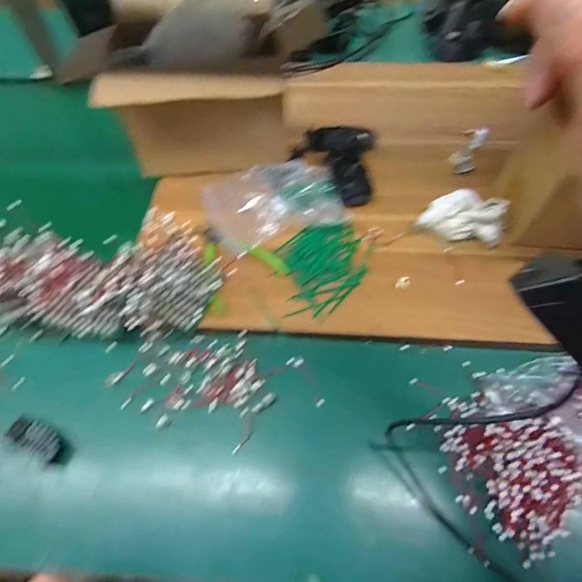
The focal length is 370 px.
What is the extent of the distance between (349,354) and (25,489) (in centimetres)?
39.4

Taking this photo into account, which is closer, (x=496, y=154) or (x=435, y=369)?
(x=435, y=369)

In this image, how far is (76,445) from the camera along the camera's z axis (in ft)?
1.39

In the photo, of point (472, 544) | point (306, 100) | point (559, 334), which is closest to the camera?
point (559, 334)

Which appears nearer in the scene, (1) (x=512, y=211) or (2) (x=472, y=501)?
(2) (x=472, y=501)

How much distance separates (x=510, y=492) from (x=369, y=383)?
0.580 ft

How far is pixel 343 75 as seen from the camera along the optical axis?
0.72 metres

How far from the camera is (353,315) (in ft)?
1.55

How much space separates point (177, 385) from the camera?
45.0cm

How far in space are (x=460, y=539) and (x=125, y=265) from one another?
453 millimetres

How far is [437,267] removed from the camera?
49.4 centimetres

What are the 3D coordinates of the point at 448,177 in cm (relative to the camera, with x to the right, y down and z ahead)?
(24.4, -17.6, 57.8)

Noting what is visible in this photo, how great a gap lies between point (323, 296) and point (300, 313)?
0.04 metres

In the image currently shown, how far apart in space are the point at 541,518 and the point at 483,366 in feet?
0.52

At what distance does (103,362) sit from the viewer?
1.527 ft

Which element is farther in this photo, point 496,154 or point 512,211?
point 496,154

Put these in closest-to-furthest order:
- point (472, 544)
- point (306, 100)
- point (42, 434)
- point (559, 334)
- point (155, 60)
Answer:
point (559, 334)
point (472, 544)
point (42, 434)
point (155, 60)
point (306, 100)

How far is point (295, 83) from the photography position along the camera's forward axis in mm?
679

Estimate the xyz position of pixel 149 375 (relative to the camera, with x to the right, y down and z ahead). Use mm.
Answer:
(-174, 104, 457)

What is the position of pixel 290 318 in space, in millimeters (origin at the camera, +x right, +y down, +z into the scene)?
(-1, 35, 467)

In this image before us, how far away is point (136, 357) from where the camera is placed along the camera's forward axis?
46.7 cm

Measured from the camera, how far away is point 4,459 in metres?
0.41

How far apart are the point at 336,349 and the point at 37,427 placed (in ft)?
1.19
